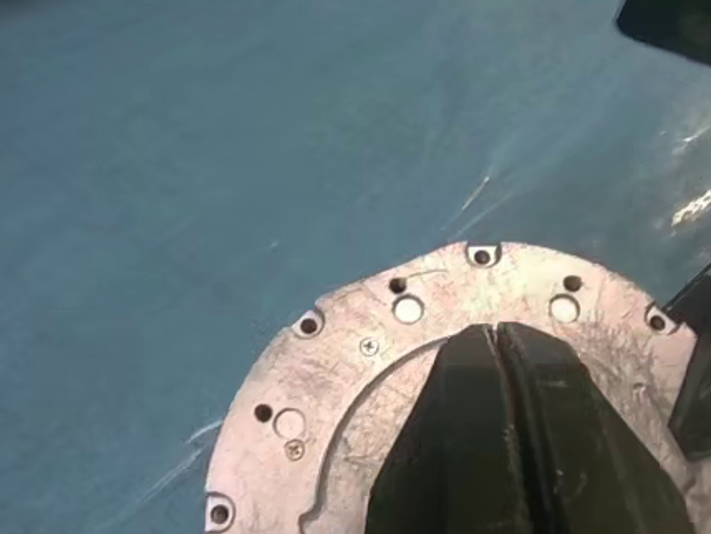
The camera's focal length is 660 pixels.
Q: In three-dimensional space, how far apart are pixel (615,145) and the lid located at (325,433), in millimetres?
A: 164
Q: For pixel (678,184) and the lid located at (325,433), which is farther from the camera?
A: pixel (678,184)
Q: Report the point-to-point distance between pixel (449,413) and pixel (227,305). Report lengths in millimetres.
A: 127
